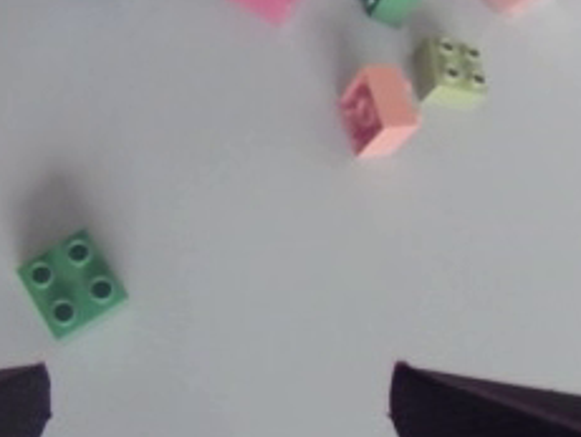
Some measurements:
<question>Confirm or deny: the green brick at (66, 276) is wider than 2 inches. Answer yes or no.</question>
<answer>No.</answer>
